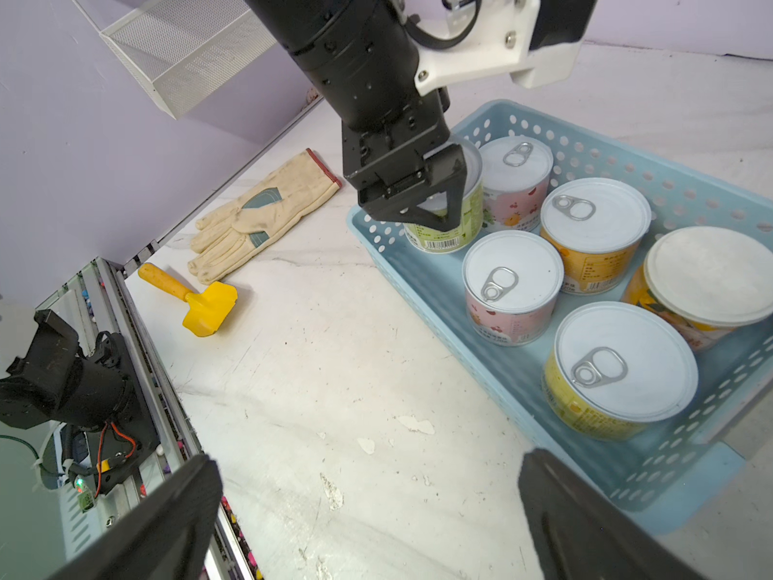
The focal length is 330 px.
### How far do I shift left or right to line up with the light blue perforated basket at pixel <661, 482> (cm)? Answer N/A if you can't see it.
15.4 cm right

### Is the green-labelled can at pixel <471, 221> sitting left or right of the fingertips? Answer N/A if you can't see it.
right

